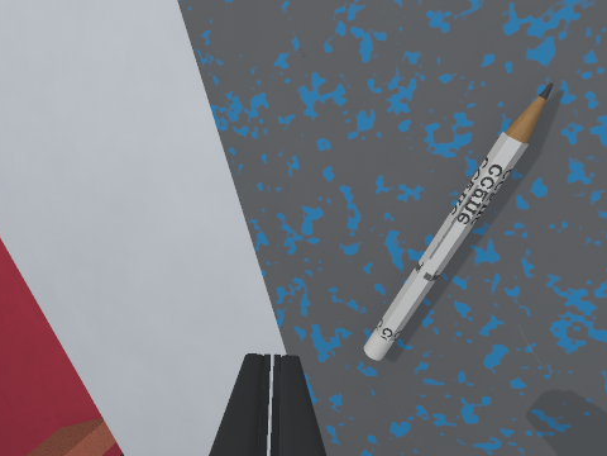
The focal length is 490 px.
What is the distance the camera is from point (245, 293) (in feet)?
0.913

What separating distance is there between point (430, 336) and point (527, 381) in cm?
4.5

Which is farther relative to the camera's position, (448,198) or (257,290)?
(257,290)

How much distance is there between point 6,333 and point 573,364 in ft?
6.458

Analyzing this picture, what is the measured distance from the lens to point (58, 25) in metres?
0.273

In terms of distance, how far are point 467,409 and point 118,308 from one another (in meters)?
0.227

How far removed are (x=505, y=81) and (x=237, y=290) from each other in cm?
17.3

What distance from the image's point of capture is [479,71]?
19.5 cm

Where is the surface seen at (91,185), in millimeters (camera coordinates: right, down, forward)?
(-135, -27, 302)

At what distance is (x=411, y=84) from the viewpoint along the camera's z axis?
206 mm

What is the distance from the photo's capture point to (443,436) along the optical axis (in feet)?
0.831

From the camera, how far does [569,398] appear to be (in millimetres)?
221

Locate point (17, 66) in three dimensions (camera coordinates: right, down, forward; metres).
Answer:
(-0.180, -0.102, 0.296)

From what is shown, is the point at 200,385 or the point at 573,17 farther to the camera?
the point at 200,385

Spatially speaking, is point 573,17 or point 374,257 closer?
point 573,17

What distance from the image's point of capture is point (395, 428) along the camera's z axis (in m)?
0.264

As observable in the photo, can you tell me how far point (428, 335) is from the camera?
9.40 inches
